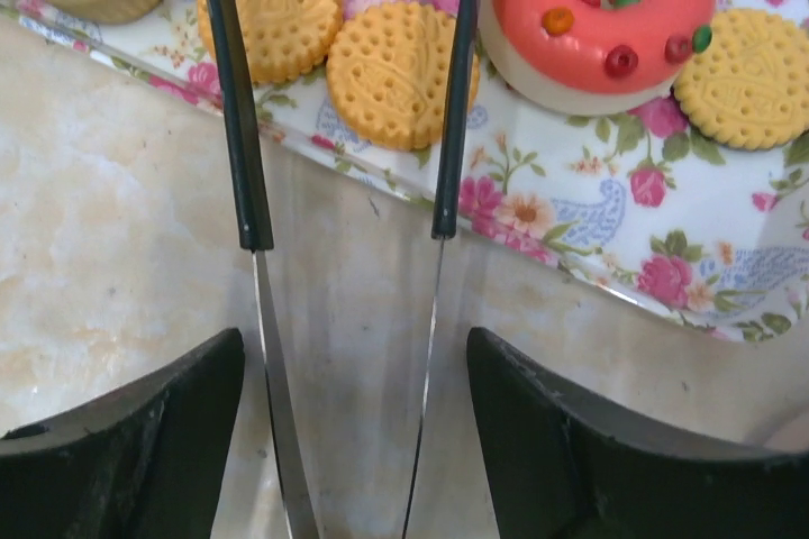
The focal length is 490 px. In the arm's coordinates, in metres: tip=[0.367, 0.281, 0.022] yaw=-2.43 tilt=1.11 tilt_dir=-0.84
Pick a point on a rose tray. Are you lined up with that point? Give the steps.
Rose tray: at (688, 224)
Spot straight below the gripper: (356, 340)
Error right in the picture ≈ 0.107 m
Error up in the picture ≈ 0.037 m
Picture right, in the arm's axes = (cos(yaw), sin(yaw)) = (cos(-2.43), sin(-2.43)) = (-0.757, -0.653)
Picture up, in the arm's axes = (-sin(yaw), cos(yaw)) = (0.653, -0.757)
Move = error right × picture right + error up × picture up = 0.107 × (-0.757, -0.653) + 0.037 × (0.653, -0.757) = (-0.057, -0.098) m
Target = tip + move = (0.367, 0.281) + (-0.057, -0.098) = (0.310, 0.183) m
Distance to move = √((-0.057)² + (-0.098)²) = 0.113 m
Lined up (within 0.02 m)? 0.113 ≥ 0.02, so no
